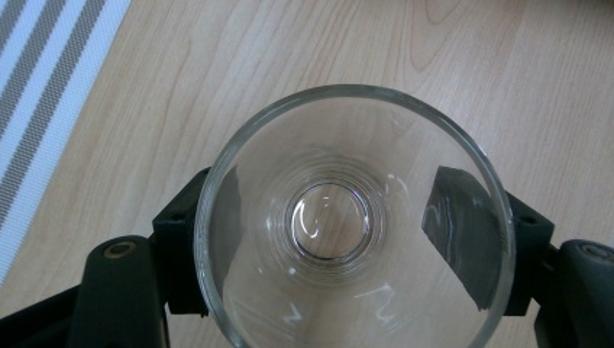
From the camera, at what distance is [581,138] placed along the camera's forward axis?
0.172 meters

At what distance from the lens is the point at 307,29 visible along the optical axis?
18.2cm

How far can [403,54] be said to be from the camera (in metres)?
0.179

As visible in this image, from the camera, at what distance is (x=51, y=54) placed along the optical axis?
0.184 meters

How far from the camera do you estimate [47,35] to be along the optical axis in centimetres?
18.5

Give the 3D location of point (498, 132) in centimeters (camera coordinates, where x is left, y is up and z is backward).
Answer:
(-10.6, 2.3, -17.3)

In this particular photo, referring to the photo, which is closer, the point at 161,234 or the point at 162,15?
the point at 161,234

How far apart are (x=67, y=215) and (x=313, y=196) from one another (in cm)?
13.8

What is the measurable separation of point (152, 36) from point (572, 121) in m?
0.244

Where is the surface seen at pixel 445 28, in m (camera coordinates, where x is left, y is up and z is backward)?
(-0.080, 0.084, -0.180)

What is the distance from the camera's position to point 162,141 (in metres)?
0.177

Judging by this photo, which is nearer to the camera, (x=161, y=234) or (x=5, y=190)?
(x=161, y=234)

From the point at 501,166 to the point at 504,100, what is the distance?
3.7cm

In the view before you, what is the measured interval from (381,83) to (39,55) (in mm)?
201

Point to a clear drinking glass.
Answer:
(355, 218)

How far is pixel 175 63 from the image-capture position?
0.596ft

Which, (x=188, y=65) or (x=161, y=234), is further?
(x=188, y=65)

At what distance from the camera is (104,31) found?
0.185m
